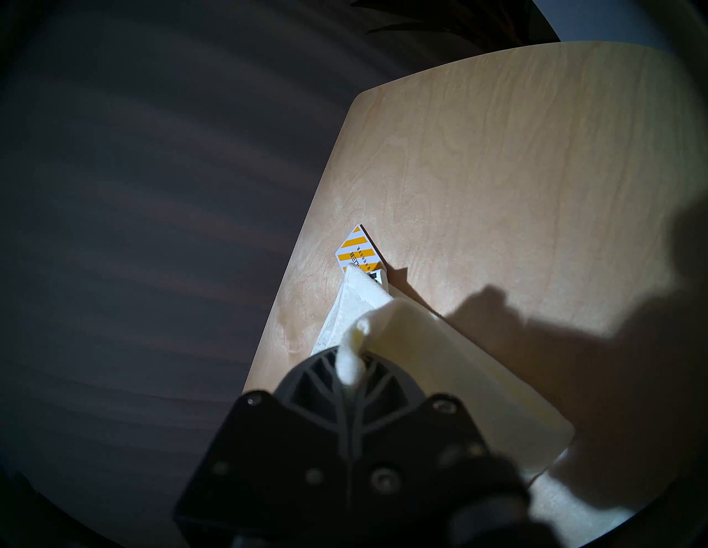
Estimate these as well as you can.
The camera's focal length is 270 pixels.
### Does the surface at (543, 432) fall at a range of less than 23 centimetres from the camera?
yes

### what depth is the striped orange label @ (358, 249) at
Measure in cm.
24.6 centimetres

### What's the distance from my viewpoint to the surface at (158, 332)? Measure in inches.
33.6 inches

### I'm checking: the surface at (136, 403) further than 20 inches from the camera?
yes

